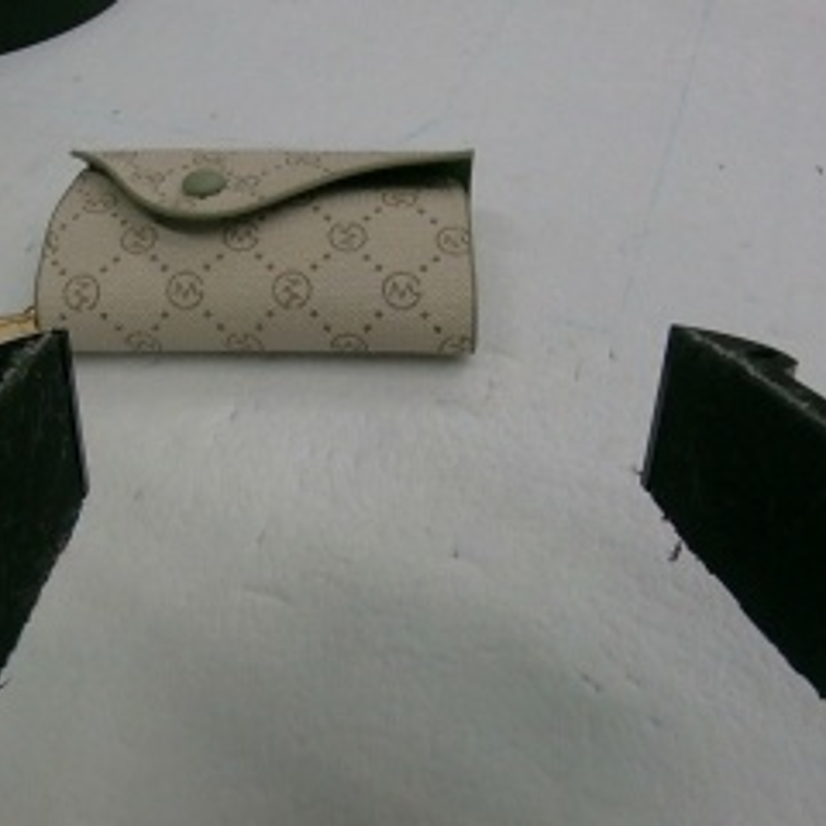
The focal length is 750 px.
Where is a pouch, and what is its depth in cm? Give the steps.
Position in the image: (263, 252)
Edge pixels: (43, 249), (474, 254)
Apparent span = sqrt((474 - 43)**2 + (254 - 249)**2) = 431 px
True span ~ 9.9 cm
Distance from the camera = focal length * true span / apparent span = 750 * 9.9 / 431 = 17.2 cm
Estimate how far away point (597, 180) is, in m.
0.21
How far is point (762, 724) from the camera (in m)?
0.12
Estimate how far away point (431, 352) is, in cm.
16.8
